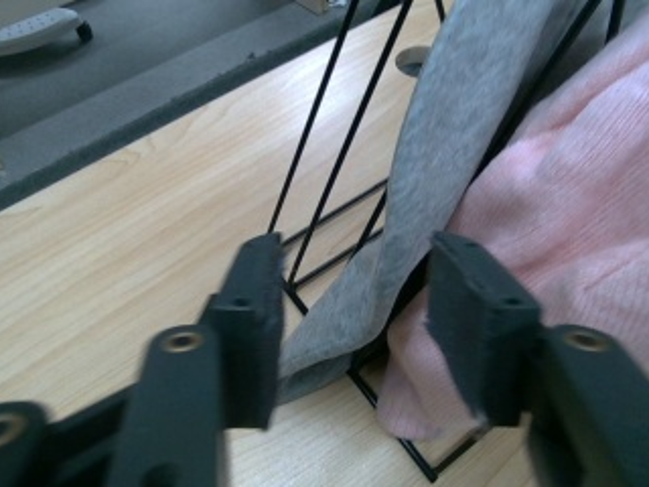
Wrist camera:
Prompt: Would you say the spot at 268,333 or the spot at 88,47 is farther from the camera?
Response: the spot at 88,47

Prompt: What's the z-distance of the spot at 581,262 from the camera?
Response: 0.116 m

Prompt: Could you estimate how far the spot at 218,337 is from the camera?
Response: 0.069 m

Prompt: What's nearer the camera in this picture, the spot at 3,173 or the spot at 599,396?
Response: the spot at 599,396

